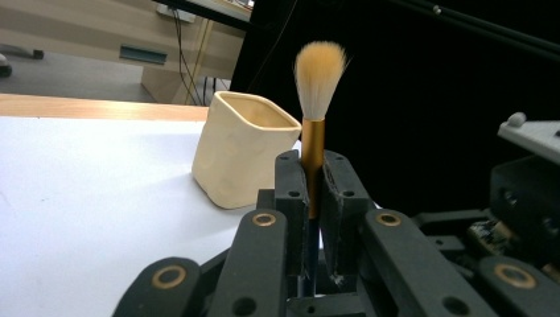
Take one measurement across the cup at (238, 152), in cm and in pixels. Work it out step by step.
Physical size: about 13.6 cm
Endpoints: (213, 203), (265, 99)
Apparent size = sqrt((265 - 213)^2 + (203 - 99)^2) = 116 px
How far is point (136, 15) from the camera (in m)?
1.246
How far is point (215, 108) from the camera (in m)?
0.292
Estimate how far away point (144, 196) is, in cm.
28.8
